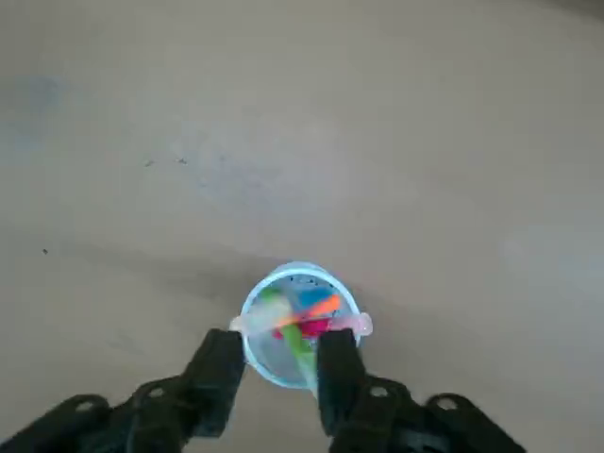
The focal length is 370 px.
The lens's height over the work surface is 14.3 inches.
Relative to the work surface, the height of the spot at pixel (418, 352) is 0.0 inches.
